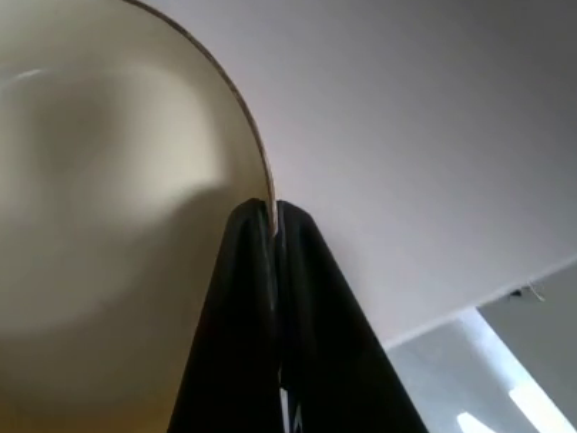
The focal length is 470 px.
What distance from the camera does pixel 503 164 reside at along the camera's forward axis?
0.485ft

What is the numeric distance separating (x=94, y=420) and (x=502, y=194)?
0.14 metres

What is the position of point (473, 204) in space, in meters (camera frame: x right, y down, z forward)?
(0.055, -0.004, 0.147)

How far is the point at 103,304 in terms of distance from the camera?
0.15 m

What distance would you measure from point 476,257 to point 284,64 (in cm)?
8.5

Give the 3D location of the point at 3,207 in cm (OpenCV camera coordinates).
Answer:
(-9.9, -0.3, 15.3)

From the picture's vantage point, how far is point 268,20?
15.8 cm

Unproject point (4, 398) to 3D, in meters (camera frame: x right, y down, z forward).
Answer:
(-0.093, 0.060, 0.143)

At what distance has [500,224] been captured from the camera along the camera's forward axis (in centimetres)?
14.5

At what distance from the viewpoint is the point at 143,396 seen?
144 mm

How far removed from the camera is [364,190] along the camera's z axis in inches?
5.88

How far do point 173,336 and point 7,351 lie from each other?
0.06 meters

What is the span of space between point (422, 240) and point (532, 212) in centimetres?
3.2

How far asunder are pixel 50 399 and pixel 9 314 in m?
0.03

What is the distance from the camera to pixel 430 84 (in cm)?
15.2

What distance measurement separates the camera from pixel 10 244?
0.502 ft

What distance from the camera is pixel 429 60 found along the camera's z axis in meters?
0.15

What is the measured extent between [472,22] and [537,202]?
0.06 metres
